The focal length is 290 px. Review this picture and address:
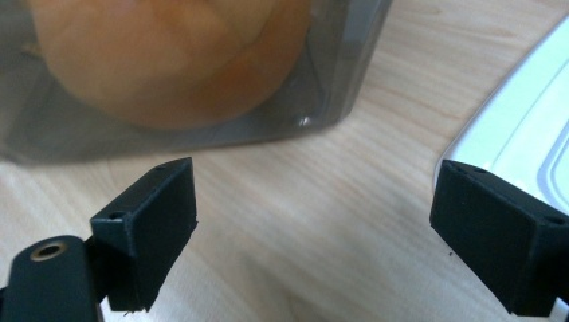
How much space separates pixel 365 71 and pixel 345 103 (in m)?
0.03

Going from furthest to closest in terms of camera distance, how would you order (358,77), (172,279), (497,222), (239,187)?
1. (358,77)
2. (239,187)
3. (172,279)
4. (497,222)

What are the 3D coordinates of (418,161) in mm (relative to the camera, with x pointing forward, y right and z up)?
(146, 67, 0)

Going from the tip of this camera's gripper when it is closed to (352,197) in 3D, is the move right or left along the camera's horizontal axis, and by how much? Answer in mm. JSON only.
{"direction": "right", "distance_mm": 23}

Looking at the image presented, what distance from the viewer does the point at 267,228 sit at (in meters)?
0.13

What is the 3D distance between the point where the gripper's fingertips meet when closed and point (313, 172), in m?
0.03

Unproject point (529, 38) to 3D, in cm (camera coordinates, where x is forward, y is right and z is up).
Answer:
(19.4, 16.4, 8.2)

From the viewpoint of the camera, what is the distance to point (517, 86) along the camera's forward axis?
0.528ft

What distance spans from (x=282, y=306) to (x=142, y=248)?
0.228ft

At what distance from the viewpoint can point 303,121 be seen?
162 mm

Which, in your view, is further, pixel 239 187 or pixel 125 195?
pixel 239 187

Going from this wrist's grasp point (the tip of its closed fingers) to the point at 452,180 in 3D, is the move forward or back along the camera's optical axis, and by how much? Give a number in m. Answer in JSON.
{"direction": "back", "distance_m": 0.034}

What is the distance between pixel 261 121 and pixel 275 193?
0.04 m

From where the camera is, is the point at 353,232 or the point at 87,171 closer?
the point at 353,232

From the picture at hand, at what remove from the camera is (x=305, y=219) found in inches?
5.18

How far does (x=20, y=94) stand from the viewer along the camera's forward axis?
0.601 ft

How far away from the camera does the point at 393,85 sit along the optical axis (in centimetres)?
17.5

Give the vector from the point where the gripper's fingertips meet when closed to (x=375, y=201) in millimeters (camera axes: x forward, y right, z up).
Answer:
(22, 33, -13)

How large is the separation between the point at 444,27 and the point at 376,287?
0.609 ft

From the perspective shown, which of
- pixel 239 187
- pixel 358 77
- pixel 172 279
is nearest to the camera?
pixel 172 279

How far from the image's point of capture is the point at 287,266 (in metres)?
0.12

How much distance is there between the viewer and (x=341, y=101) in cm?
16.8

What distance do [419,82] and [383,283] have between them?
0.12 m

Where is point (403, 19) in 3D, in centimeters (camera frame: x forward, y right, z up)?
(21.1, 8.7, 10.3)

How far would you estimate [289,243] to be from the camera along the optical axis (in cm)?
12.6

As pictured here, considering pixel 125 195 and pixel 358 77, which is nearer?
pixel 125 195

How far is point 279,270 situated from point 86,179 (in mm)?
108
